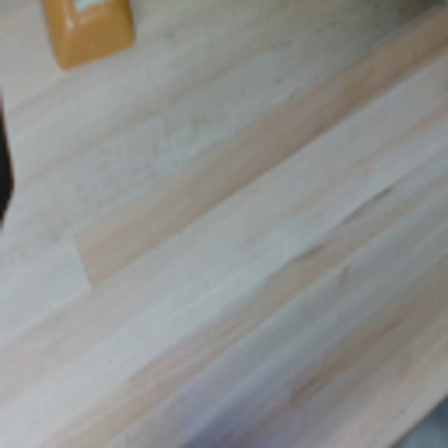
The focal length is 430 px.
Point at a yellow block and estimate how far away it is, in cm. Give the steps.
Pixel: (92, 26)
Edges: (52, 35), (131, 22)
Size in pixels = √((131 - 52)² + (35 - 22)²) = 80 px
Real size ≈ 4.4 cm
Depth = focal length · real size / size in pixels = 430 · 4.4 / 80 = 23.7 cm
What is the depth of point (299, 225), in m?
0.39
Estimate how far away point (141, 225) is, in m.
0.32
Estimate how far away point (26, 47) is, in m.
0.26
